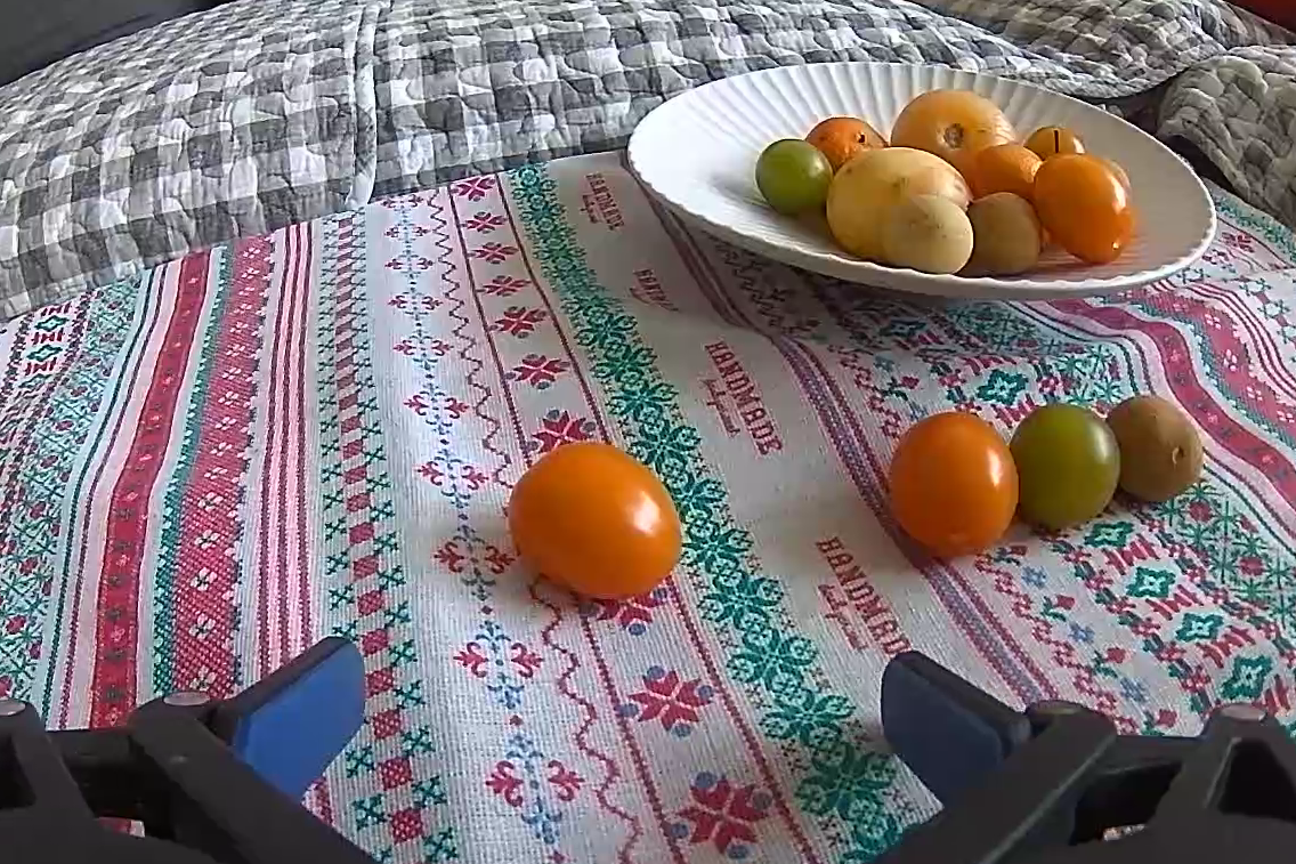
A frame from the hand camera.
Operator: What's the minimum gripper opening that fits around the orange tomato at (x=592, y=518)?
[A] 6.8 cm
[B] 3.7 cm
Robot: B
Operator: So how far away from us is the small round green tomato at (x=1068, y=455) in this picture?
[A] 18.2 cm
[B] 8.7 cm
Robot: A
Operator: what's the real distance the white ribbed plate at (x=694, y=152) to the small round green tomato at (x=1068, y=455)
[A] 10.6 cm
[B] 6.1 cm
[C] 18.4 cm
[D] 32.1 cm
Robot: C
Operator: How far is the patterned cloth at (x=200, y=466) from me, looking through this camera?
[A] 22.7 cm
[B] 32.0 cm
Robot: A
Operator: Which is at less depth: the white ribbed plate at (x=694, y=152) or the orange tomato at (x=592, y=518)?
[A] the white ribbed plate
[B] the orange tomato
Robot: B
